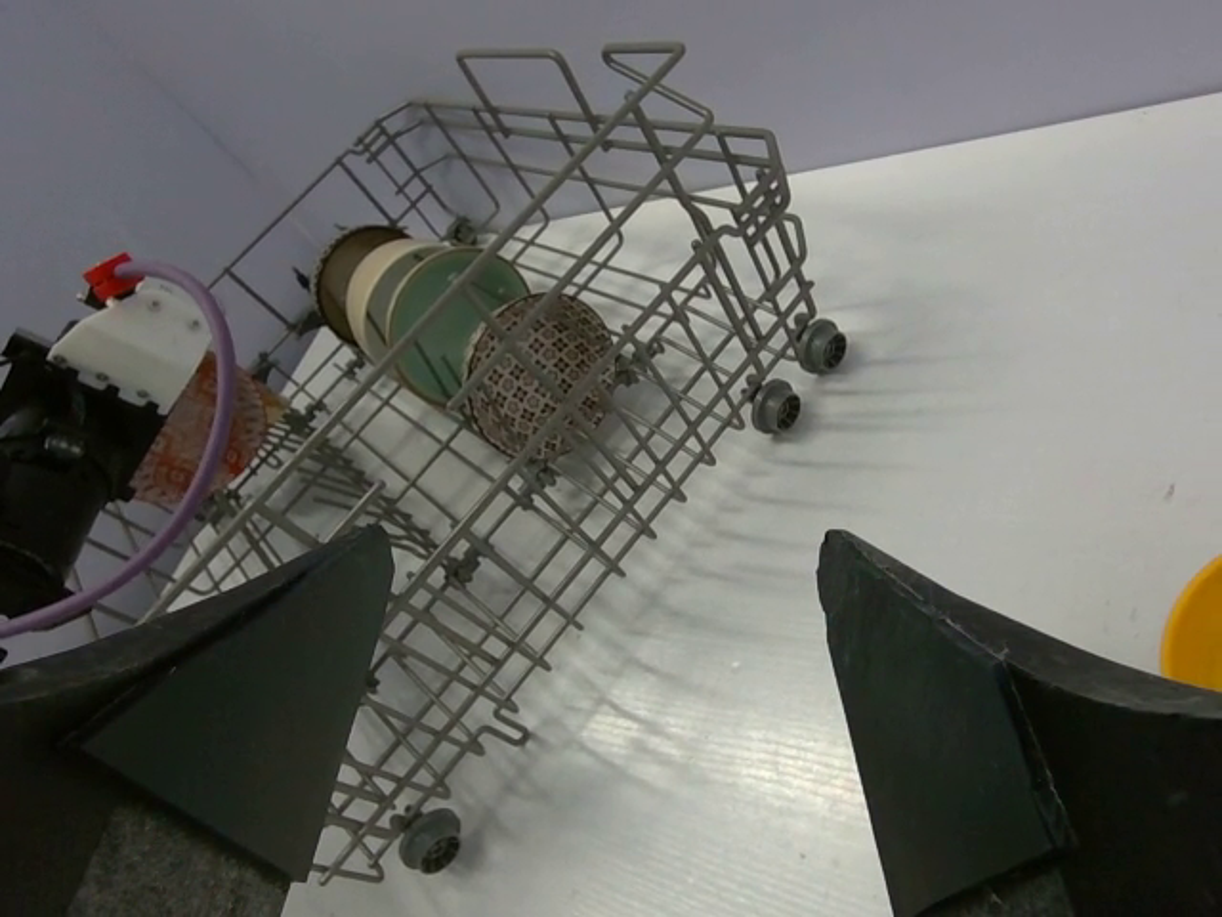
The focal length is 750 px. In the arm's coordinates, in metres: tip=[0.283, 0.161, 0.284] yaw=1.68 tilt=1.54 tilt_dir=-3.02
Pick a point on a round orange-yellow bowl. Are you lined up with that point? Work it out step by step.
Round orange-yellow bowl: at (1190, 658)
Where the gripper would land if lowered vertically: (902, 821)
Gap right in the image ≈ 0.123 m
Gap up in the image ≈ 0.031 m
Image right, in the arm's axes = (cos(yaw), sin(yaw)) = (cos(1.68), sin(1.68)) = (-0.109, 0.994)
Image up, in the arm's axes = (-sin(yaw), cos(yaw)) = (-0.994, -0.109)
Move = gap right × image right + gap up × image up = 0.123 × (-0.109, 0.994) + 0.031 × (-0.994, -0.109) = (-0.044, 0.119) m
Goal = tip + move = (0.283, 0.161) + (-0.044, 0.119) = (0.239, 0.280) m
Distance to move = √((-0.044)² + 0.119²) = 0.127 m
Lined up (within 0.02 m)? 0.127 ≥ 0.02, so no
